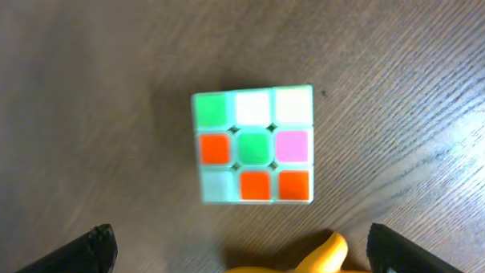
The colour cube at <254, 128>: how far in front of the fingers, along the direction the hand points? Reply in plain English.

Around 4.3 centimetres to go.

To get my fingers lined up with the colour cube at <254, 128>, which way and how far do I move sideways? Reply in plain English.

That's 0.9 centimetres right.

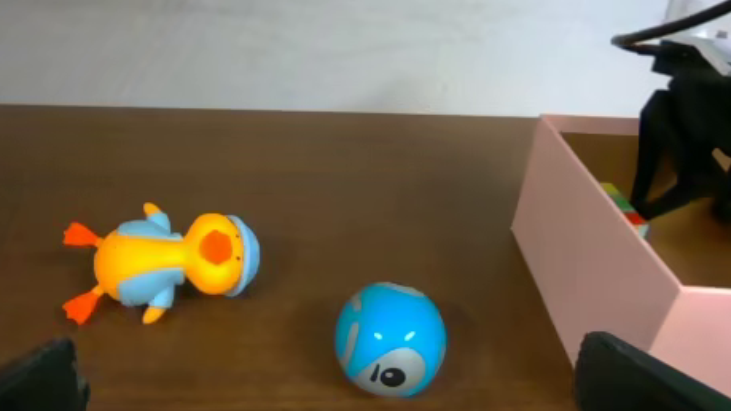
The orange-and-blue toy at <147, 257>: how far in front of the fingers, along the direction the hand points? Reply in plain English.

Around 18.8 centimetres to go.

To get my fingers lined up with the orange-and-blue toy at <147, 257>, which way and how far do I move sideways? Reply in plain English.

That's 11.3 centimetres left.

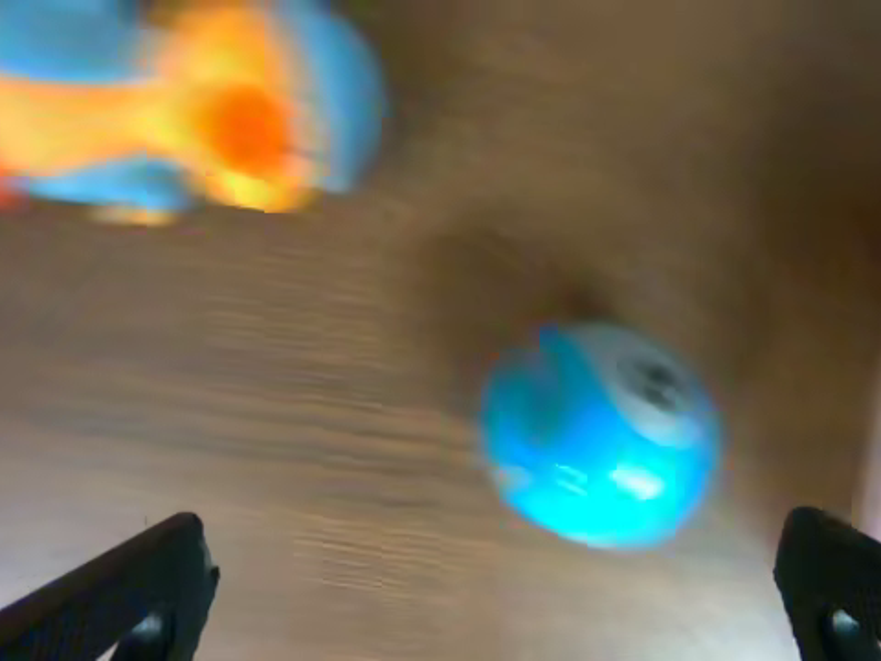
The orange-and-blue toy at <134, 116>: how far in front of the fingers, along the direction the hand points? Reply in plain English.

Around 7.8 centimetres to go.

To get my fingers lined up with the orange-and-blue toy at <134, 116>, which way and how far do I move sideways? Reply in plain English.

That's 8.7 centimetres left.

